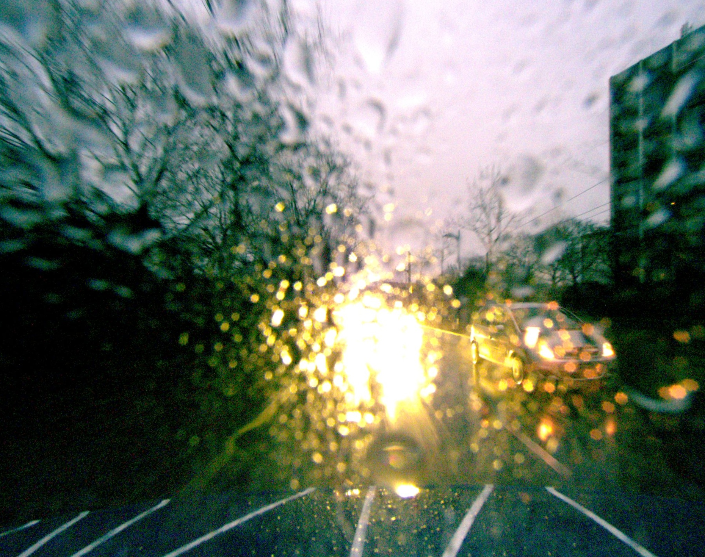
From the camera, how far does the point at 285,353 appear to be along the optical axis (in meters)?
11.2

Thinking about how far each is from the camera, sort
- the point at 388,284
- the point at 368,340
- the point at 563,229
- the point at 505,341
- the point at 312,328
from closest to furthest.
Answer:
the point at 505,341 → the point at 368,340 → the point at 312,328 → the point at 563,229 → the point at 388,284

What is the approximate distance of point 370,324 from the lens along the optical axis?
586 inches

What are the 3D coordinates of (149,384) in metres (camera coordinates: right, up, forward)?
(-3.29, -1.73, 5.68)

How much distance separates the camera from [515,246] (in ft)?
120

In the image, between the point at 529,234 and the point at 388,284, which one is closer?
the point at 529,234

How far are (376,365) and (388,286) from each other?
2079 inches

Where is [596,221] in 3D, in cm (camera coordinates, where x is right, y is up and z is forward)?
(2959, 686, 4094)

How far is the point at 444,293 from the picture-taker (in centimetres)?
2667

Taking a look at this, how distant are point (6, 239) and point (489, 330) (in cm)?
1008

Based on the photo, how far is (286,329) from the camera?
14881mm

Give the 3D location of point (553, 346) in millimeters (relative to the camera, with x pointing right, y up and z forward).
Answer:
(3937, -1323, 6415)

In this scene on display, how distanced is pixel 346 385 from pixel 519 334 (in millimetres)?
3910

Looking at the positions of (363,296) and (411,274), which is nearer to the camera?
(363,296)

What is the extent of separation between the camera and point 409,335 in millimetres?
30012

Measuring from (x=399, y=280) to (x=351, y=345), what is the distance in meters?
43.0

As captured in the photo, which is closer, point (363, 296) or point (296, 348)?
point (296, 348)

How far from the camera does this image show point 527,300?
53399mm

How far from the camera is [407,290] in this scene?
46713 millimetres

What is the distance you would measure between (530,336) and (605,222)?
4375 cm

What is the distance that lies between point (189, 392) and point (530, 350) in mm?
6379

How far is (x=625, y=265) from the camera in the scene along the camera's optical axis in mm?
38964

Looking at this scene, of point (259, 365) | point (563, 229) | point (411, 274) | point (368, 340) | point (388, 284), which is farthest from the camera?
point (388, 284)
